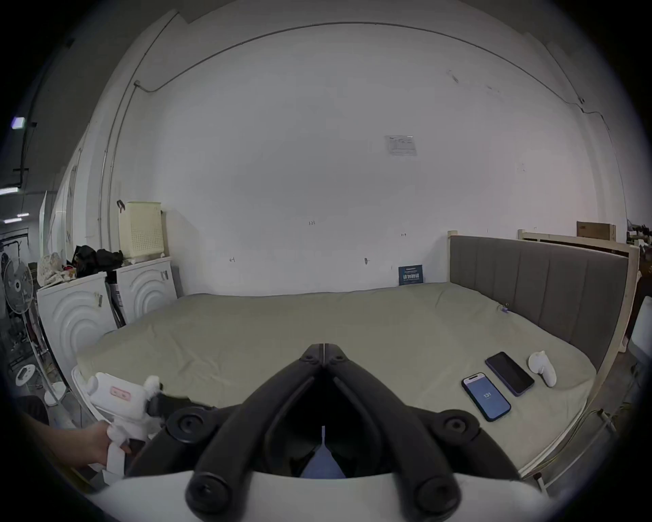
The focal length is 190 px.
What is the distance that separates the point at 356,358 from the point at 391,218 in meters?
0.964

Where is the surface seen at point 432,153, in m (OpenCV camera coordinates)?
(0.770, -0.780, 1.125)

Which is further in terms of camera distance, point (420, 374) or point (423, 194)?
point (423, 194)

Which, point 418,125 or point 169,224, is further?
point 169,224

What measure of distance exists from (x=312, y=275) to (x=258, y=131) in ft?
3.806

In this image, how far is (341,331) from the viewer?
2.321ft

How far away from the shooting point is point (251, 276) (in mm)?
1353

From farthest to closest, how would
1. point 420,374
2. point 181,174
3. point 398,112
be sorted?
point 181,174 → point 398,112 → point 420,374

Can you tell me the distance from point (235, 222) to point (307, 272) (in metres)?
0.646

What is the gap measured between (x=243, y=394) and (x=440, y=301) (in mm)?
906

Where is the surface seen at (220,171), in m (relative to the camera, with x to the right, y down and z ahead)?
(-0.816, -0.699, 1.250)

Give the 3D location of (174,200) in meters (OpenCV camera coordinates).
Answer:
(-1.362, -0.546, 1.323)

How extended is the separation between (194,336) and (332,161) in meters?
1.286

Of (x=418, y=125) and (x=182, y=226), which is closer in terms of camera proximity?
(x=418, y=125)

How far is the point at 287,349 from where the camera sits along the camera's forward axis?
604mm

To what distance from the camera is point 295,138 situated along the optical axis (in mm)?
1181

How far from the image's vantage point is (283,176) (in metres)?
1.230

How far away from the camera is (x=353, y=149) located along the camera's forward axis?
116.9cm

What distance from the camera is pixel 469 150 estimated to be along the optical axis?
108.1 centimetres

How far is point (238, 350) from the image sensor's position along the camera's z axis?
1.954 feet

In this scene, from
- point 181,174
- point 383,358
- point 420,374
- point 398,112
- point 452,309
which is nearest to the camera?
point 420,374

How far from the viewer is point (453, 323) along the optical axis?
1.997 ft

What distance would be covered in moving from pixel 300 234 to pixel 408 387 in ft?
3.582
